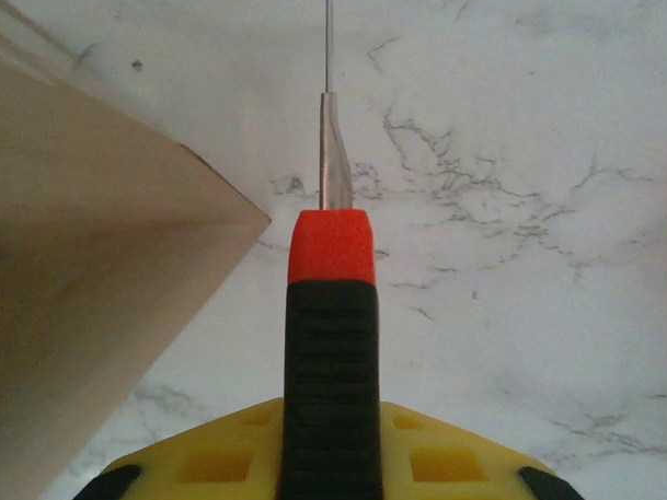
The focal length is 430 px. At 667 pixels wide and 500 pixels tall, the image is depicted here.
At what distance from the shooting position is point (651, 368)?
0.194 metres

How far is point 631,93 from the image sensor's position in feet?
0.616

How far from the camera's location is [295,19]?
0.183 meters

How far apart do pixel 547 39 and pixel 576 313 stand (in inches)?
4.73

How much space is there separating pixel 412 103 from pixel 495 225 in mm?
64

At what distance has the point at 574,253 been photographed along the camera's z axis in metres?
0.191

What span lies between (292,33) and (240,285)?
0.360 ft

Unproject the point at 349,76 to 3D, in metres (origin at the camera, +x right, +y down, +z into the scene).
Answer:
(0.007, -0.074, 0.184)

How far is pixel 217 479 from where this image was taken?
73mm

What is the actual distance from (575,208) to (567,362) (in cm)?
6.9

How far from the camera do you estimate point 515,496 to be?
0.060 meters

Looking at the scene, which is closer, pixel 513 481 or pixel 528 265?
pixel 513 481

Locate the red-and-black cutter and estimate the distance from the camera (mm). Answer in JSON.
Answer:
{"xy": [330, 352], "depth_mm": 68}

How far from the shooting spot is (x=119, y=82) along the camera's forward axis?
0.182 meters

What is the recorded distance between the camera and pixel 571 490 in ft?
0.204

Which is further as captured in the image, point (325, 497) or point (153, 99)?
point (153, 99)

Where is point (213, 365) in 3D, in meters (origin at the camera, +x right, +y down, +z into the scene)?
(-0.053, 0.051, 0.189)
